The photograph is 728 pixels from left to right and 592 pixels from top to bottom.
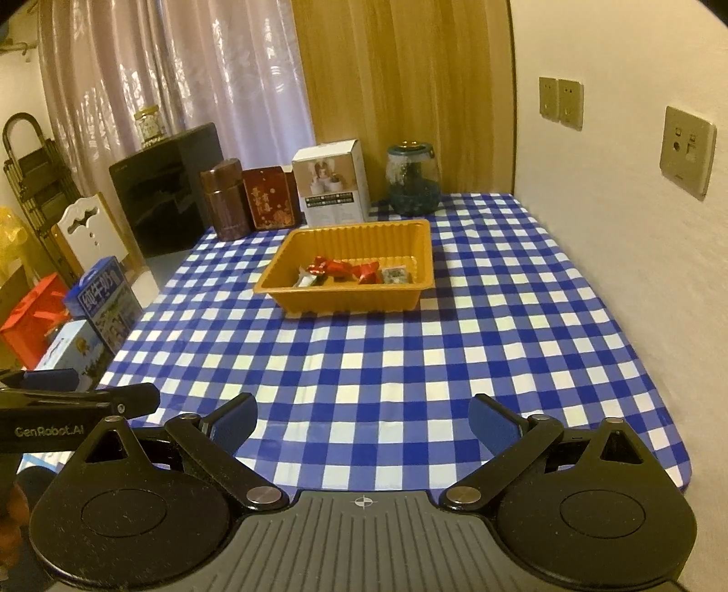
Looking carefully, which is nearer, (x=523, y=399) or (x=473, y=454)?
(x=473, y=454)

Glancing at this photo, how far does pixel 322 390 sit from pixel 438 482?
0.608 feet

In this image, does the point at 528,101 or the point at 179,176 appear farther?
the point at 179,176

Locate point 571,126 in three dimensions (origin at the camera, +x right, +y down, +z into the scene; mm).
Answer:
(375, -340, 457)

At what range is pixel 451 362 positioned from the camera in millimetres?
425

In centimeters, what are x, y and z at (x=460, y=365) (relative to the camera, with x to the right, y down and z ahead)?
(12.4, 6.4, 41.9)

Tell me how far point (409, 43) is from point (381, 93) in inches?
5.83

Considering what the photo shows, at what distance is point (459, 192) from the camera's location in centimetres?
83.6

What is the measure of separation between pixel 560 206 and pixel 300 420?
61.5 cm

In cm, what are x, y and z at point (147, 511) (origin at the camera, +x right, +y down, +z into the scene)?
(-3.9, 3.5, 4.5)

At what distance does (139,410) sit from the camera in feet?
0.511

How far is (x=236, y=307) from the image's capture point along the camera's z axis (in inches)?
22.96

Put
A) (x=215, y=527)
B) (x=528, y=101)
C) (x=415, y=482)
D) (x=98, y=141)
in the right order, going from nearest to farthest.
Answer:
(x=215, y=527), (x=415, y=482), (x=528, y=101), (x=98, y=141)

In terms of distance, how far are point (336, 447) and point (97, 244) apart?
1558mm

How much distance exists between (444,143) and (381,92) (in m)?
0.201

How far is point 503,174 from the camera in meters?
0.792

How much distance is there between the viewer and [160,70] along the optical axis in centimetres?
115.6

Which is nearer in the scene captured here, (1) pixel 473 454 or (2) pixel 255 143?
(1) pixel 473 454

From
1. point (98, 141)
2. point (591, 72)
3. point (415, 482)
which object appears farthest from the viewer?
point (98, 141)

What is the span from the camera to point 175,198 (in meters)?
0.915

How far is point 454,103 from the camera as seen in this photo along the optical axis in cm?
68.1

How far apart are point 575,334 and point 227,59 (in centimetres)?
177.1

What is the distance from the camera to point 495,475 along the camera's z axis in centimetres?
6.2
